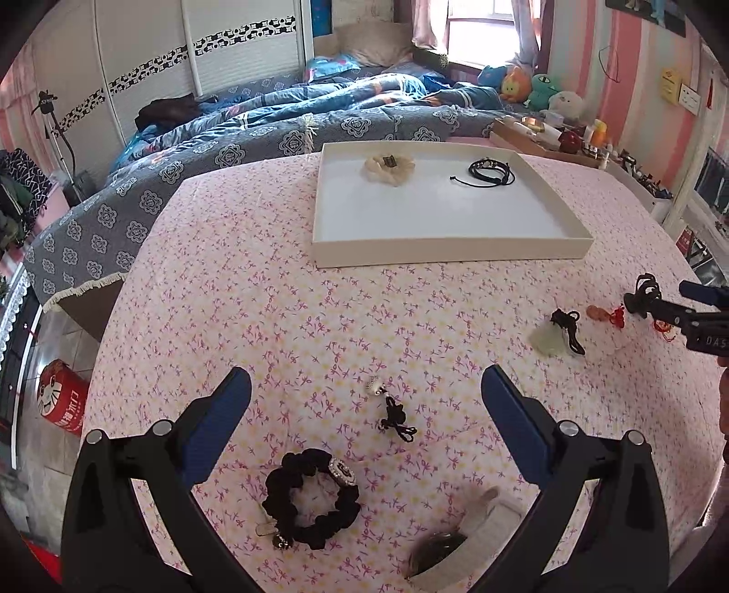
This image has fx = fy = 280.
Give the 3D distance separating the surface at <300, 96> and the surface at <536, 449>. Tell me briefly.
=> Roughly 62.3 inches.
Give the 3D distance separating the surface at <459, 488> and the surface at <204, 227>. Tell me briefly.
=> Roughly 15.2 inches.
Give the 3D distance separating the surface at <440, 94> and the surface at <349, 132>. Tell me briefly.
=> Roughly 19.2 inches.
